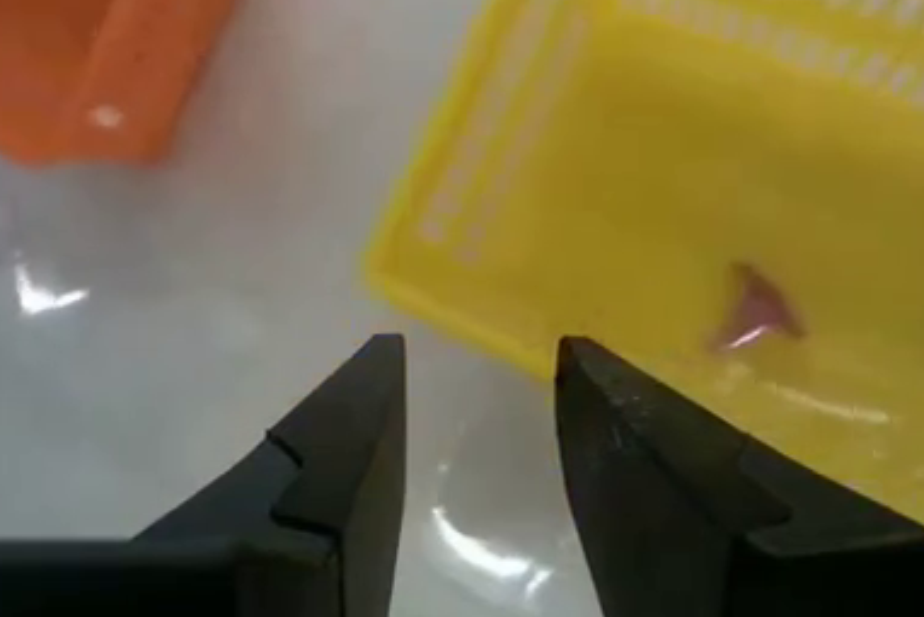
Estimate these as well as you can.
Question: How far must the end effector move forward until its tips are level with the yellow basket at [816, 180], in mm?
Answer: 103mm

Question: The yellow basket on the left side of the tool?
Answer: no

